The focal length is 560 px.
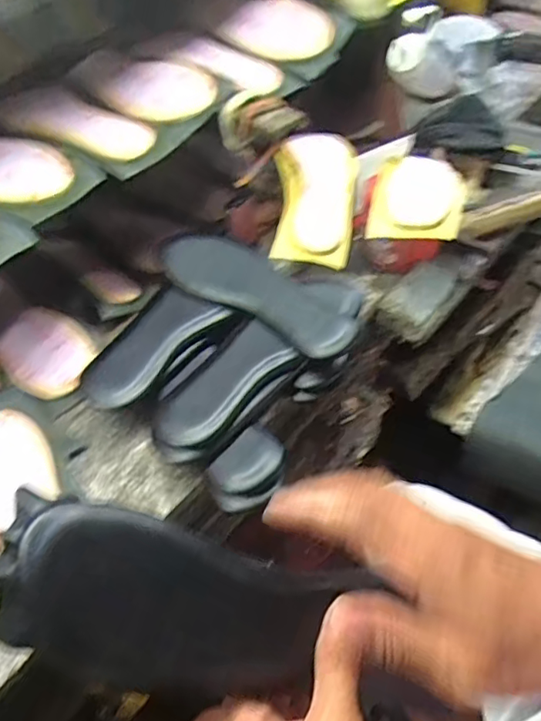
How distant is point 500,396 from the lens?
0.736 m

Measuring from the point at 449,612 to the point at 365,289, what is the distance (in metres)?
0.426

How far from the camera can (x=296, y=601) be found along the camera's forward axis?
1.115ft

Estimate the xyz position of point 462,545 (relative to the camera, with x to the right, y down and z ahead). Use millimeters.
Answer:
(101, 98, 298)

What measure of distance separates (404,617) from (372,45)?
31.57 inches

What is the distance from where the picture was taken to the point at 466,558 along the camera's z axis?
29.0 cm

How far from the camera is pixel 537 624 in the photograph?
0.267m

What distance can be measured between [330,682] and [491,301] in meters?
0.612

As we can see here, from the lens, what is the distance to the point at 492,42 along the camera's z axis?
3.002ft

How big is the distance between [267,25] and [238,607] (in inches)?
26.79

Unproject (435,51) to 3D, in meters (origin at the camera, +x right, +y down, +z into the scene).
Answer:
(0.238, -0.446, 0.813)

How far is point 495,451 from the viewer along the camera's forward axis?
0.724 m

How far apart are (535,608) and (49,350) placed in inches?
20.62

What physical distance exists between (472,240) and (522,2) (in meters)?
0.696

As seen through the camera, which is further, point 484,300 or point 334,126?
point 334,126

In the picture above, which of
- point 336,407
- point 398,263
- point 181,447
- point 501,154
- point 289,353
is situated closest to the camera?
point 181,447

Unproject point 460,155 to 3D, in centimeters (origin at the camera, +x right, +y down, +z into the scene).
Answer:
(25.6, -27.6, 76.1)

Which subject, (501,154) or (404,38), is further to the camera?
(501,154)

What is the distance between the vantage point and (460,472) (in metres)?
0.804

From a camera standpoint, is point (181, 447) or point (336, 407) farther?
point (336, 407)

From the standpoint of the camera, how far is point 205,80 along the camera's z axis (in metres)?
0.623

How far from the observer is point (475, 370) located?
2.572 feet

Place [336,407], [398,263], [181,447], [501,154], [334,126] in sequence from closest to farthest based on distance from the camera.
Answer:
[181,447], [336,407], [398,263], [501,154], [334,126]
